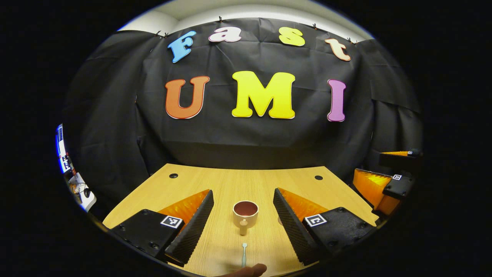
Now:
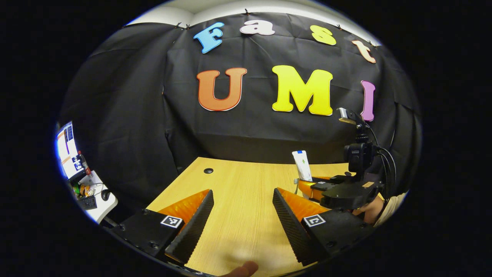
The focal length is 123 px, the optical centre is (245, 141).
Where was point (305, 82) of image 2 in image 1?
[264, 86]
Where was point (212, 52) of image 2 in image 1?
[181, 61]
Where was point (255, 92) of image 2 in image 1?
[217, 99]
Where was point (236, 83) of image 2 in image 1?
[199, 91]
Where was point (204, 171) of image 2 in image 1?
[170, 176]
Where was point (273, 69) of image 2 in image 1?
[234, 75]
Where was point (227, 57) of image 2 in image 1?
[193, 66]
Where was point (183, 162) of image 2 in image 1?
[154, 168]
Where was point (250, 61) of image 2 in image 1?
[213, 69]
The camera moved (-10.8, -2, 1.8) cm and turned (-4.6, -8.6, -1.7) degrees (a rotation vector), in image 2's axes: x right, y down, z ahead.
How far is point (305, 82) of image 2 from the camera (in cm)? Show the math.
In image 1: (264, 86)
Lens distortion: too large to triangulate
Estimated depth ≈ 51.3 cm
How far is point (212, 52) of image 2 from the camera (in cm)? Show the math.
In image 1: (181, 61)
Lens distortion: too large to triangulate
Estimated depth ≈ 54.1 cm
